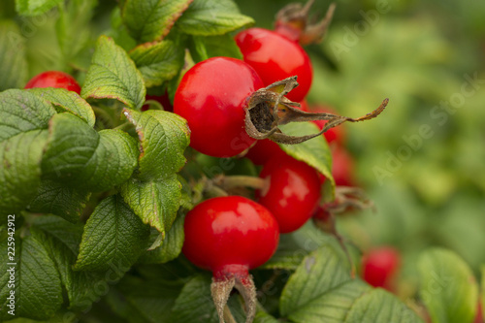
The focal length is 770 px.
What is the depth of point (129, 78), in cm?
20.5
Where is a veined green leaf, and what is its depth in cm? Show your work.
Location: (87, 154)
Opposite edges: (48, 145), (136, 165)
Apparent size = sqrt((136 - 48)^2 + (165 - 145)^2) = 90 px
True size: about 2.1 cm
Depth = focal length * true size / apparent size = 770 * 2.1 / 90 = 18.0 cm
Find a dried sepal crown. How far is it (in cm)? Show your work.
Location: (286, 113)
Opposite edges: (245, 113), (379, 113)
Apparent size = 379 - 245 = 134 px
True size: about 3.5 cm
Depth = focal length * true size / apparent size = 770 * 3.5 / 134 = 20.1 cm
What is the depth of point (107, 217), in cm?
19.1
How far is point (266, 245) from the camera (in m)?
0.214
